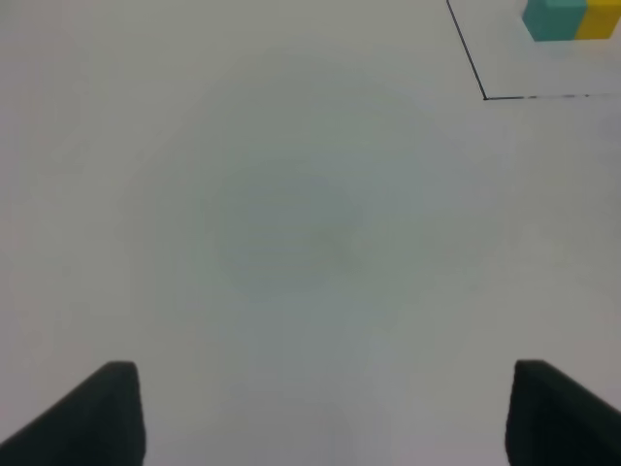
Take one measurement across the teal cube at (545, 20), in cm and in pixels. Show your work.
True size ≈ 5.5 cm
Opposite edges: (523, 20), (581, 20)
Size in pixels = 581 − 523 = 58 px
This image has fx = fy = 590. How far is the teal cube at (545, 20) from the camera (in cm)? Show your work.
Distance = focal length × true size / size in pixels = 590 × 5.5 / 58 = 55.9 cm
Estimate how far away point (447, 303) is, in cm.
40.1
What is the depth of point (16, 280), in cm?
39.8
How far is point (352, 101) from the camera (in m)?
0.52
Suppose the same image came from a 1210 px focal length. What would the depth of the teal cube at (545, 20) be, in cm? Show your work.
Distance = focal length × true size / size in pixels = 1210 × 5.5 / 58 = 114.7 cm
